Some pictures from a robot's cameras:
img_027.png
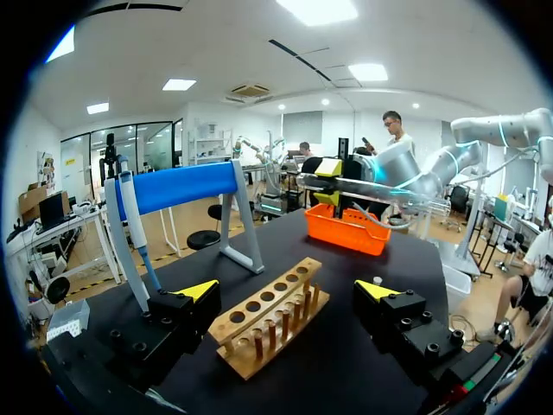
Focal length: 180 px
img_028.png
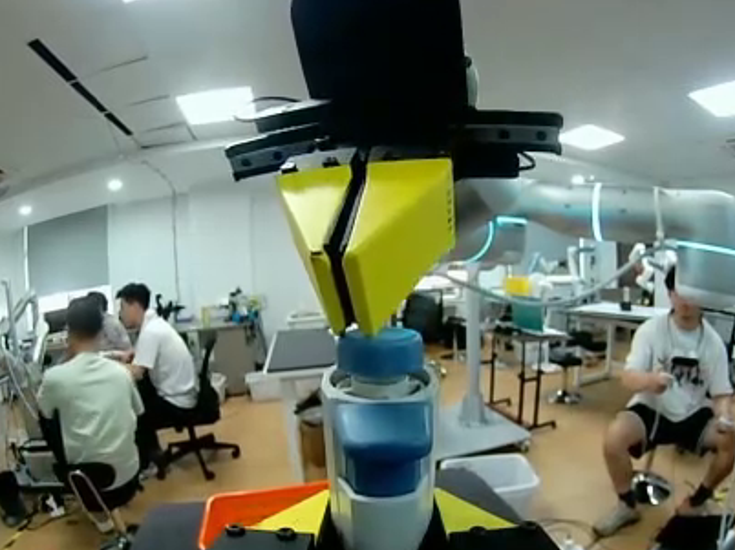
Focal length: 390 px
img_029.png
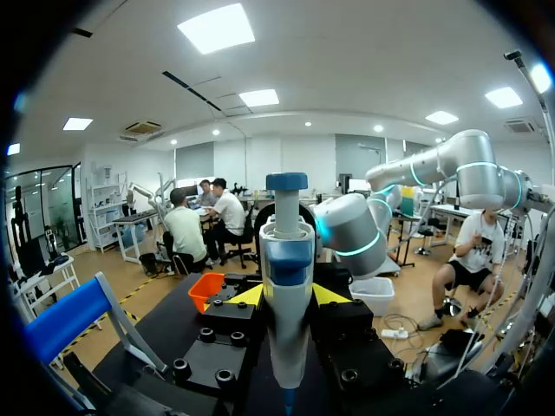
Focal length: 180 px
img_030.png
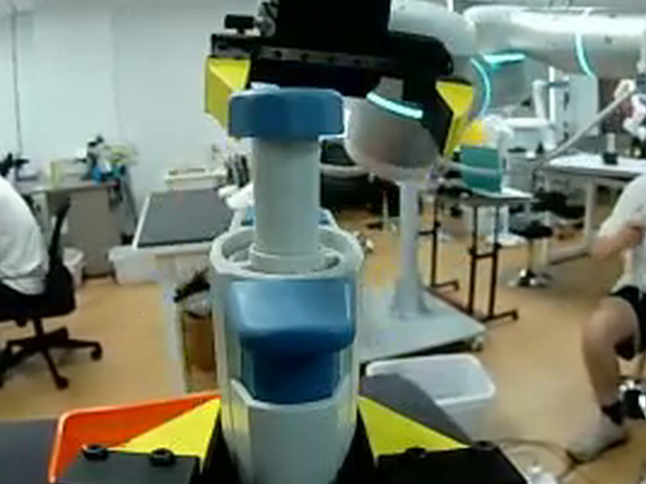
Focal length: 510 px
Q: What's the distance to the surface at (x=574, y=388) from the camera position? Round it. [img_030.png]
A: 2.0 metres
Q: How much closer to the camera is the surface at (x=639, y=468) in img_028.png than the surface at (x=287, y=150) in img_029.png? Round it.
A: 3.4 metres
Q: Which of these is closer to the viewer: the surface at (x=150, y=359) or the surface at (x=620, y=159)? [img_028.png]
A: the surface at (x=150, y=359)
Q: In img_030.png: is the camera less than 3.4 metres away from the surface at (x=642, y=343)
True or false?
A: true
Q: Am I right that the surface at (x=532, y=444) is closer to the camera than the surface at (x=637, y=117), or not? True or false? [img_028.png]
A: true
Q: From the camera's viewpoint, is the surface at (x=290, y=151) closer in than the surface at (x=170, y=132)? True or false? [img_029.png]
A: false
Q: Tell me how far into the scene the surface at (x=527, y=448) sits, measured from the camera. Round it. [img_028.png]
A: 2.2 metres
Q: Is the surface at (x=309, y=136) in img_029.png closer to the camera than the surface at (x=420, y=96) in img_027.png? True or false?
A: false
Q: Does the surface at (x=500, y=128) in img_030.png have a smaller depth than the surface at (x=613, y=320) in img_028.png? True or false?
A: false
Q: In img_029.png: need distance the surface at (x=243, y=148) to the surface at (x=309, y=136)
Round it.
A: 2.0 metres
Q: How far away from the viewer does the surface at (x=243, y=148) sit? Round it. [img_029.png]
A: 5.2 metres
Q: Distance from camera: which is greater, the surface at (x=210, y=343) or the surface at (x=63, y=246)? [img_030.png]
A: the surface at (x=63, y=246)
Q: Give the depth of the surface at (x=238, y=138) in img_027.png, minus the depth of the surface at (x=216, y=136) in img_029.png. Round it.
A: -2.0 metres
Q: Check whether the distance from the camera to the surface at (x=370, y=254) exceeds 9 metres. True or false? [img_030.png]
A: false
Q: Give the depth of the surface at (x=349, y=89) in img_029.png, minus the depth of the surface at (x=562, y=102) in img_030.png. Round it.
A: -2.5 metres
